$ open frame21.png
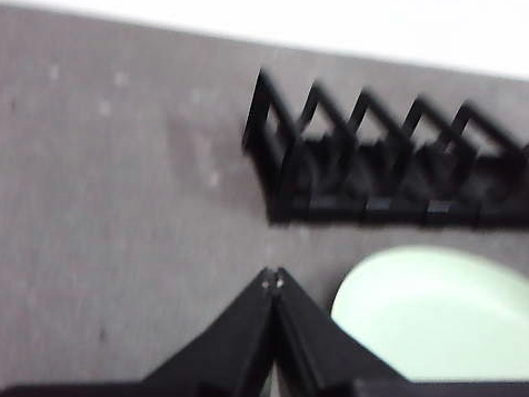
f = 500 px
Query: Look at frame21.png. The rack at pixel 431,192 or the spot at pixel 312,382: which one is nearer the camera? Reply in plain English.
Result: Should be the spot at pixel 312,382.
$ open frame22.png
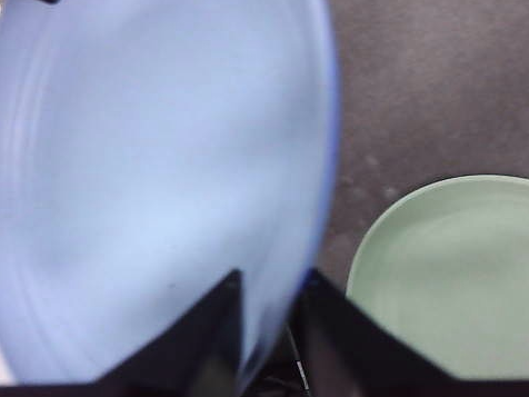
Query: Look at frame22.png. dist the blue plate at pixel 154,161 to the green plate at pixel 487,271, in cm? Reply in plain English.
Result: ~21.9 cm
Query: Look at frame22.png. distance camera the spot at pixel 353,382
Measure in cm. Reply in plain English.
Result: Maybe 7.8 cm.
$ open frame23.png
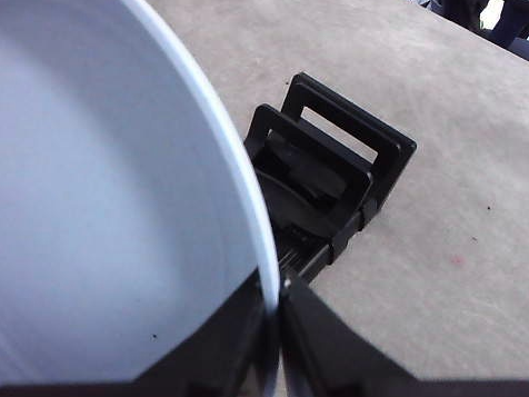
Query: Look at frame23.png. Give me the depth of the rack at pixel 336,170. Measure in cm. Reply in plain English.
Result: Maybe 38.2 cm.
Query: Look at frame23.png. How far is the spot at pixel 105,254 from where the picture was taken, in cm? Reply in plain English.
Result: 16.0 cm, roughly.
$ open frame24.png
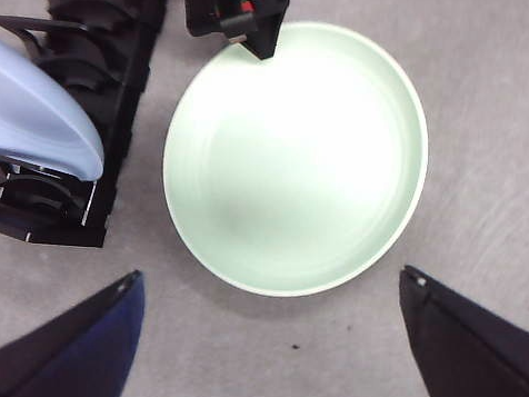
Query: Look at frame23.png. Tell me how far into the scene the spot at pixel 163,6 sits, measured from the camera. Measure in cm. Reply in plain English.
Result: 60.6 cm from the camera.
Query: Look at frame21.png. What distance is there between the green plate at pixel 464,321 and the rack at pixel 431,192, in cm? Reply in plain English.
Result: Somewhere around 12.5 cm.
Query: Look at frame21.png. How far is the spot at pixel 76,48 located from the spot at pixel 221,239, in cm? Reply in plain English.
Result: I'd say 34.2 cm.
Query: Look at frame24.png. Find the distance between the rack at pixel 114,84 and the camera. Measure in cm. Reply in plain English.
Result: Somewhere near 43.6 cm.
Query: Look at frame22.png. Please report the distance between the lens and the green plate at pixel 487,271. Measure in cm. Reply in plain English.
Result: That's 30.5 cm.
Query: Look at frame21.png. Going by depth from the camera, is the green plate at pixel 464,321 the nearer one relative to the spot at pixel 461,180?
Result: yes
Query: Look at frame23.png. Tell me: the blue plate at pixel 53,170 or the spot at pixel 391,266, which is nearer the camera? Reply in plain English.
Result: Going with the blue plate at pixel 53,170.
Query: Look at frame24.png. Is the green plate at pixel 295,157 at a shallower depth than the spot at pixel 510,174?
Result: no
